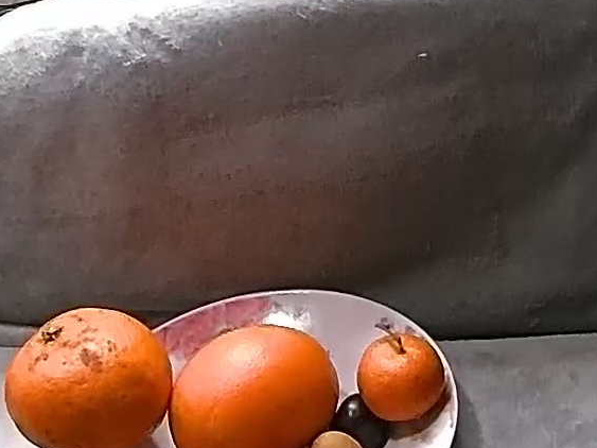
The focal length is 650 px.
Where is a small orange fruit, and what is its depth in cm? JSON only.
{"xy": [89, 382], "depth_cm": 24.5}
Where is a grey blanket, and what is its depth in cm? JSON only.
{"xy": [490, 142], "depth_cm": 28.6}
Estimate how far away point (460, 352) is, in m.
0.336
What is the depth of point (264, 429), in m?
0.253
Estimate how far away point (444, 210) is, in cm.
31.1
